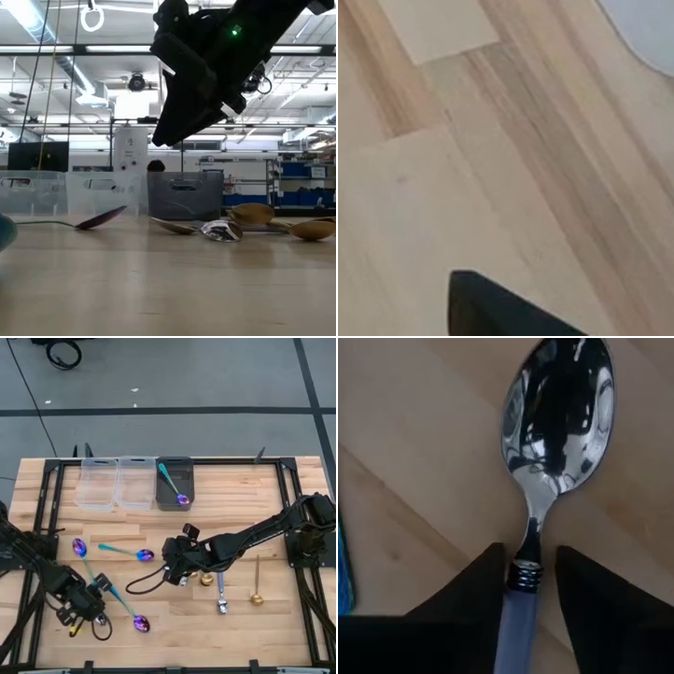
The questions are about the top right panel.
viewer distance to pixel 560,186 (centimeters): 25.6
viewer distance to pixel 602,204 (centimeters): 26.0
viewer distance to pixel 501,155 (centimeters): 25.2
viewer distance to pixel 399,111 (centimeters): 24.4
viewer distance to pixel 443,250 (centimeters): 22.6
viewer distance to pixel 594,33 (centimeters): 29.9
